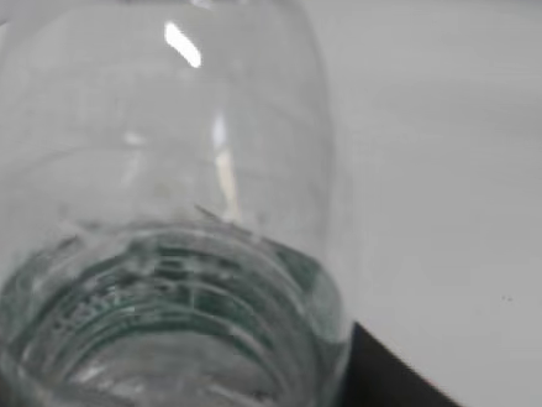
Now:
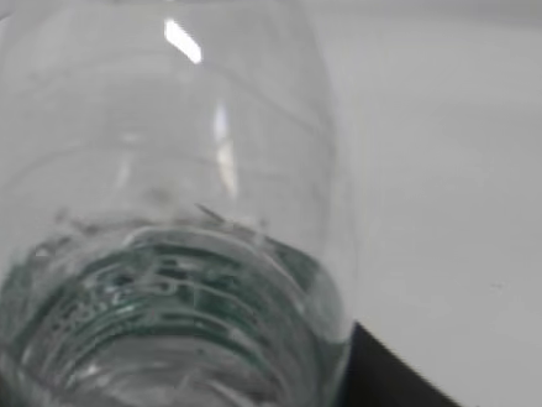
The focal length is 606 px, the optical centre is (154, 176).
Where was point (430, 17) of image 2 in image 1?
[445, 22]
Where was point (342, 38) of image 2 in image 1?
[355, 42]
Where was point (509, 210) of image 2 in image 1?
[519, 217]
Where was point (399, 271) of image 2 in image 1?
[406, 276]
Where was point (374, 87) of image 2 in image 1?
[386, 90]
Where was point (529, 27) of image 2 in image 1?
out of view
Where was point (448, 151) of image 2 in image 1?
[459, 156]
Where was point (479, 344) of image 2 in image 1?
[485, 351]
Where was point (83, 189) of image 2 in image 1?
[90, 186]
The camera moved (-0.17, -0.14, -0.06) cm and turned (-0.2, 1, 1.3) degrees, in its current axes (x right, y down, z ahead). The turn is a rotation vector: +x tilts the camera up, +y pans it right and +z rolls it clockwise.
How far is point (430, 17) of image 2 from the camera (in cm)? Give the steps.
Match in image 1: (445, 22)
Lens distortion: small
Without the rotation = (445, 22) rotated by (0.2, -1, -1.3) degrees = (429, 15)
Parallax in y = 15 - 17 = -2 px, too small to triangulate
Depth by eye ≈ 47.3 cm
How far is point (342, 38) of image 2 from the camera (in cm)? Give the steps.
Match in image 1: (355, 42)
Lens distortion: small
Without the rotation = (355, 42) rotated by (0.2, -1, -1.3) degrees = (340, 36)
Parallax in x = 340 - 342 = -2 px, too small to triangulate
Depth by eye ≈ 44.4 cm
